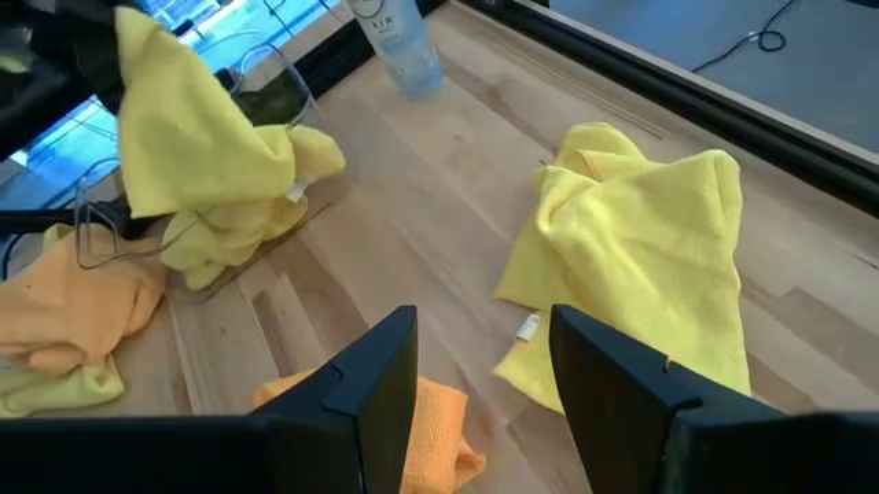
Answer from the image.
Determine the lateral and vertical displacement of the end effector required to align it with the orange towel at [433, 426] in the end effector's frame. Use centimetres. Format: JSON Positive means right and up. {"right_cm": -1.9, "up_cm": -13.9}
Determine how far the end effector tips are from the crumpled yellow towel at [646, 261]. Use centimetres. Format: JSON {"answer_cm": 22.4}
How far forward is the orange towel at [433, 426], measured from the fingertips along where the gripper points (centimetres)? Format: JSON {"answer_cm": 11.7}
